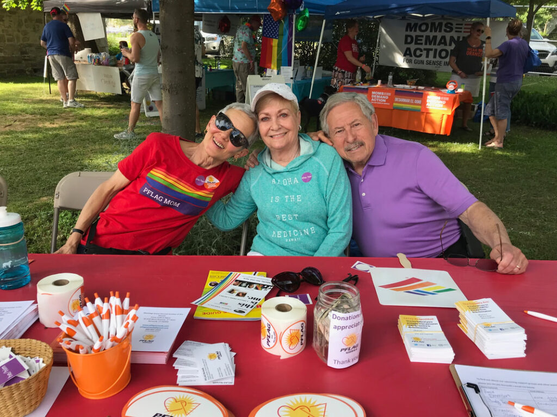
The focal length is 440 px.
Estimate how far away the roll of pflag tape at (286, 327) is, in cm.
125.7
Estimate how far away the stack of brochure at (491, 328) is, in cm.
131.5
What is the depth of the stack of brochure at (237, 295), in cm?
160.1
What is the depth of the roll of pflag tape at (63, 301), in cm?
137.2
